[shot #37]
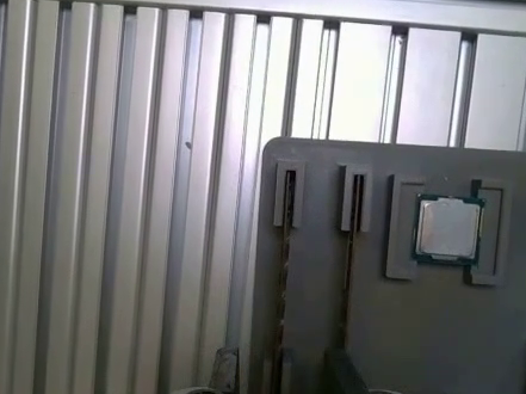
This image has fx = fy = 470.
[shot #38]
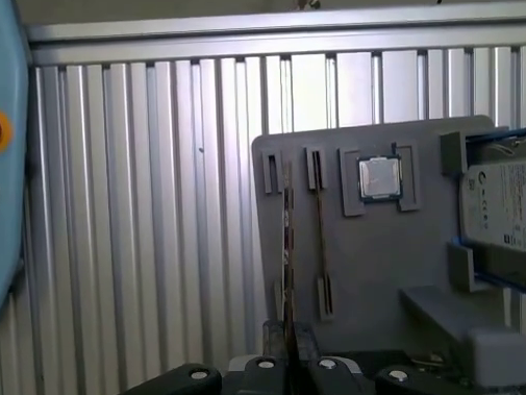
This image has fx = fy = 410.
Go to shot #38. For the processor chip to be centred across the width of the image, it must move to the left.
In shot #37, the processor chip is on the right.
